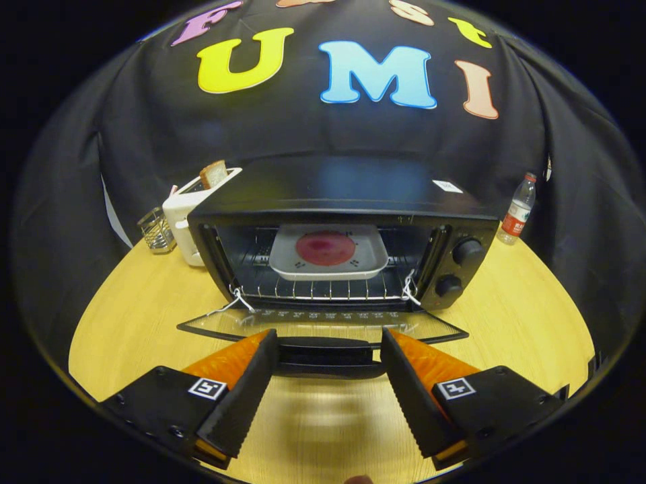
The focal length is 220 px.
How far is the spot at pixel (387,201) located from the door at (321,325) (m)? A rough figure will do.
0.20 m
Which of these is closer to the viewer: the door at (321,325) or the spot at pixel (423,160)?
the door at (321,325)
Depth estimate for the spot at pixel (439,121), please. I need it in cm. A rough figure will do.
52 cm
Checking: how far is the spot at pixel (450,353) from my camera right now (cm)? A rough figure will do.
22 cm
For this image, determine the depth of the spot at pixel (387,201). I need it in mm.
193 mm
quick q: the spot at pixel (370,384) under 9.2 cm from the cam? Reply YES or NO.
NO
